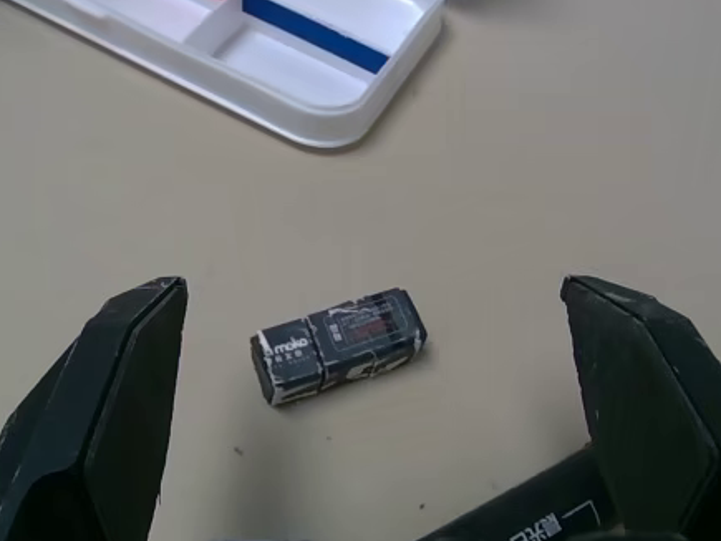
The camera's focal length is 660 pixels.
Along the viewing direction, how far away is the tiny dark grey block at pixel column 337, row 347?
1) 82 millimetres
2) 42 millimetres
3) 317 millimetres
4) 161 millimetres

4)

Farther one, pixel column 188, row 482 or pixel column 688, row 480?
1) pixel column 688, row 480
2) pixel column 188, row 482

2)

Estimate the distance between the camera and pixel column 146, row 385.
1) 61 millimetres
2) 96 millimetres

2)

Q: distance between pixel column 667, row 367 and the tiny dark grey block at pixel column 337, row 347?
1) 159 millimetres
2) 296 millimetres
3) 552 millimetres
4) 85 millimetres

4)

Pixel column 188, row 482 and pixel column 688, row 480: distance?
1) 37 millimetres
2) 21 millimetres
3) 110 millimetres
4) 63 millimetres

3)

How far off is pixel column 718, row 58 from whoever took this picture?
1) 59 millimetres
2) 122 millimetres
3) 251 millimetres

3)

Estimate the distance between the camera and pixel column 667, row 367.
1) 49 millimetres
2) 14 millimetres
3) 90 millimetres
4) 26 millimetres

3)

